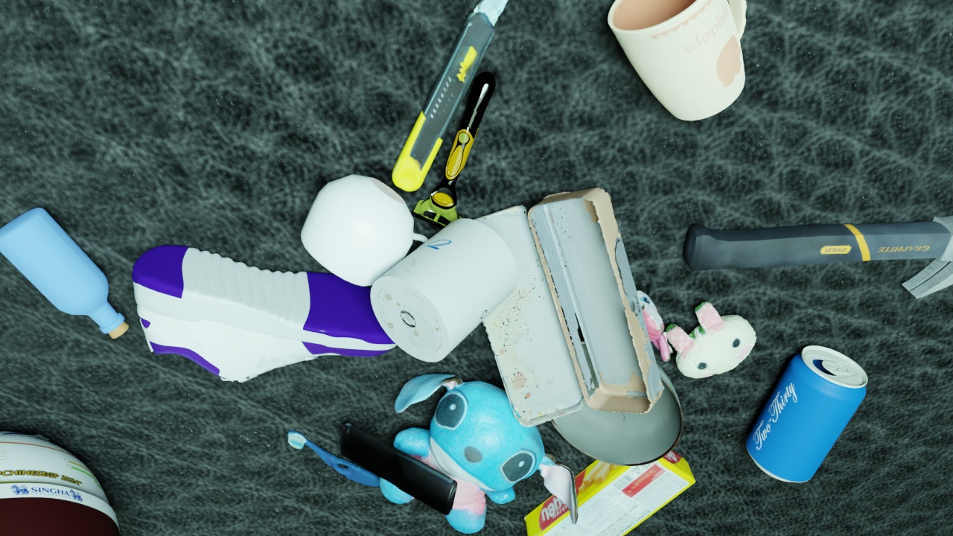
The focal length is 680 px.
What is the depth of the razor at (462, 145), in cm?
59.4
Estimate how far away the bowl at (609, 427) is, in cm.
71.7
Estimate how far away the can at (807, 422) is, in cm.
76.5
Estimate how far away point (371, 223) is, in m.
0.56
